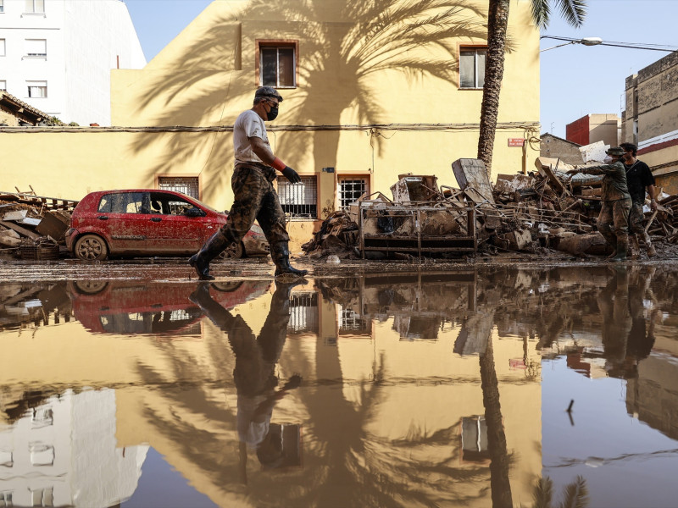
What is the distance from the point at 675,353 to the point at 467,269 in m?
5.85

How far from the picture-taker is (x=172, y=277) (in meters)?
7.84

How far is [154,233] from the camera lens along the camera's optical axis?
42.3ft

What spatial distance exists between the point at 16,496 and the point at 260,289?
4.75m

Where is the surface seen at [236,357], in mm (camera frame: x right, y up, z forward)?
(-500, -509, 2928)

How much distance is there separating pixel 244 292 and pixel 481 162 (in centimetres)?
937

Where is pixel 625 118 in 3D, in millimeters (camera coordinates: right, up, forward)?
(21394, 10144, 44562)

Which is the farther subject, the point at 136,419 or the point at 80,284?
the point at 80,284

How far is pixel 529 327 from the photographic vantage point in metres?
3.71

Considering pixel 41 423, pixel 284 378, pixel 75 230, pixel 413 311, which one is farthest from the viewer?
pixel 75 230

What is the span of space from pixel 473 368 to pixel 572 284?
14.1 feet

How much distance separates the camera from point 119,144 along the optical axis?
63.7 ft

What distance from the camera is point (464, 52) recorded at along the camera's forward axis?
19875 mm

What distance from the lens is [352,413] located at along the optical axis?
2.05m

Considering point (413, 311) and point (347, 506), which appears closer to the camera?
point (347, 506)

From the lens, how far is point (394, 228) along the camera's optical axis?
40.3ft

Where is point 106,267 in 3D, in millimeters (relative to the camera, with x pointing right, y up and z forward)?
(-4021, -242, 10328)

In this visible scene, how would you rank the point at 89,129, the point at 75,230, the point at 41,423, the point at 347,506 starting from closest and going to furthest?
the point at 347,506
the point at 41,423
the point at 75,230
the point at 89,129

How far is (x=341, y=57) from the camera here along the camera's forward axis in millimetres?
19516

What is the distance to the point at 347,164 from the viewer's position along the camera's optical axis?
1975cm

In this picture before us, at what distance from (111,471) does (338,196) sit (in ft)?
60.3

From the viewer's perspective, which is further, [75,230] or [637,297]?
[75,230]

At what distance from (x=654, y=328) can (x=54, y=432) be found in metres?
3.37
